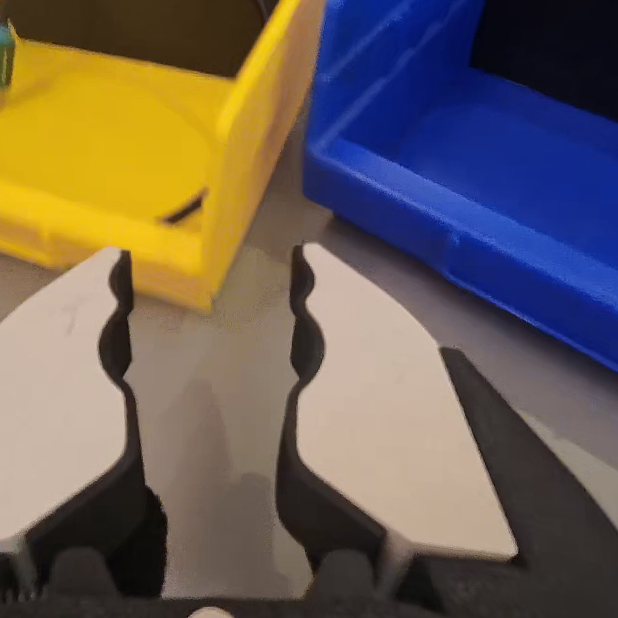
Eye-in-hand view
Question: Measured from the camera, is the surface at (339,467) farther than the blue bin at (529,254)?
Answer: no

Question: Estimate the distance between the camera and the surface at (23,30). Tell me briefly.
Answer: 27.6 centimetres from the camera.

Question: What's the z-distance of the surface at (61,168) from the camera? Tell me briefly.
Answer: 24.4 centimetres.

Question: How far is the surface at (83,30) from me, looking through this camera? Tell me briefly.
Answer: 27.0 centimetres.

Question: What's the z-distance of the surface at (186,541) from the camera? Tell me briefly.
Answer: Somewhere near 17.3 centimetres.

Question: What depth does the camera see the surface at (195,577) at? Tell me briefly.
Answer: 16.8 centimetres, roughly.

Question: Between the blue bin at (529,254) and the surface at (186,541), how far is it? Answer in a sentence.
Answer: I get 14.8 centimetres.

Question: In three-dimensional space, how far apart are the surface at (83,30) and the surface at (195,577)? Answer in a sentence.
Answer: It comes to 28.8 centimetres.

